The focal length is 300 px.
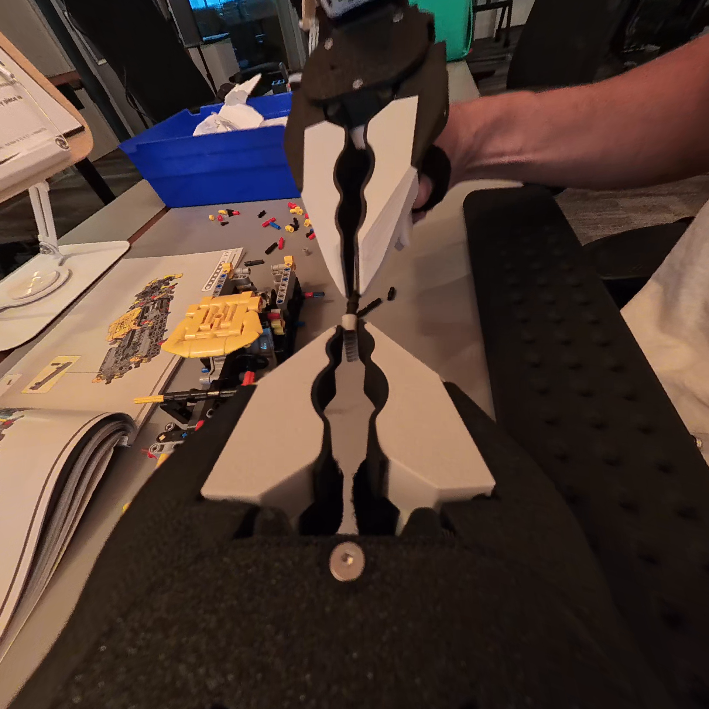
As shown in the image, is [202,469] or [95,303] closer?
[202,469]

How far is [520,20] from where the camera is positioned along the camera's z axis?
14.573ft

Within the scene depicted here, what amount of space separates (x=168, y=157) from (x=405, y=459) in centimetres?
59.2

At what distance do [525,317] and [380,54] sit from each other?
192 millimetres

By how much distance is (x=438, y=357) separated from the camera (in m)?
0.245

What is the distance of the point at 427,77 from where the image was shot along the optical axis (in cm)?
14.8

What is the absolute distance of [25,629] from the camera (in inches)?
6.58

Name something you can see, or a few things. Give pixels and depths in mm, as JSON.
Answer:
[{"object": "white collar", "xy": [348, 321], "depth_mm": 139}, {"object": "blue bin", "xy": [215, 168], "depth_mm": 465}, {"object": "sheet", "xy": [126, 307], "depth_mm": 354}, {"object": "open instruction booklet", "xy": [57, 460], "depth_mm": 191}, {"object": "black perforated mat", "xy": [575, 383], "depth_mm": 191}]

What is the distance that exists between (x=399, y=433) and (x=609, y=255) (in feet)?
1.274

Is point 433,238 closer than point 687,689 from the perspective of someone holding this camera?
No

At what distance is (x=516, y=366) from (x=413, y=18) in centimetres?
20.7

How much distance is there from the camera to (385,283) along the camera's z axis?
31.5 centimetres

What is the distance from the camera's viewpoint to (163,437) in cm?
20.3

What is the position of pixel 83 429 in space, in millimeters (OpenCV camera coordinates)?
(-186, 51, 204)

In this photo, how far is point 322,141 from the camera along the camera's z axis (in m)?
0.161

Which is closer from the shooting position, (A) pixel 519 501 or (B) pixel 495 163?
(A) pixel 519 501

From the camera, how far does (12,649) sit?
0.162 m

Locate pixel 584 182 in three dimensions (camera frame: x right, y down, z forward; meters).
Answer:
(0.207, -0.155, 0.269)
